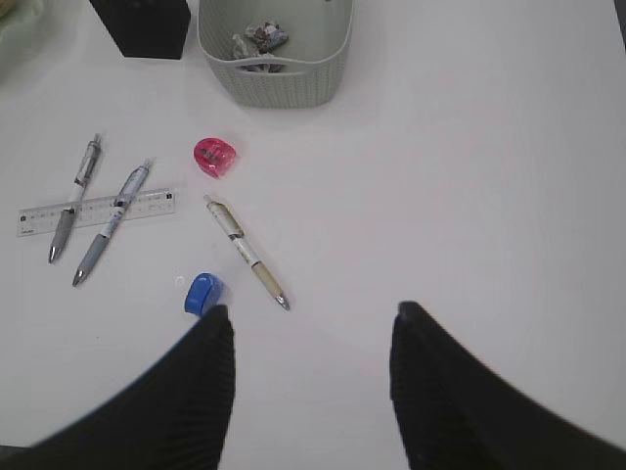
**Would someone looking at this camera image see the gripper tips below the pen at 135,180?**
Yes.

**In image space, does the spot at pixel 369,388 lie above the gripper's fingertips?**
No.

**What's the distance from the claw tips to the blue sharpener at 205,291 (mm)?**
Estimated at 330 mm.

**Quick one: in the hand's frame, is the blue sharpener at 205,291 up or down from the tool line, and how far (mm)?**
You'd move 167 mm down.

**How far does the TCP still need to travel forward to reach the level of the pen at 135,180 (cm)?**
That'd be 38 cm.

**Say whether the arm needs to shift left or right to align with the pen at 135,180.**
The answer is left.

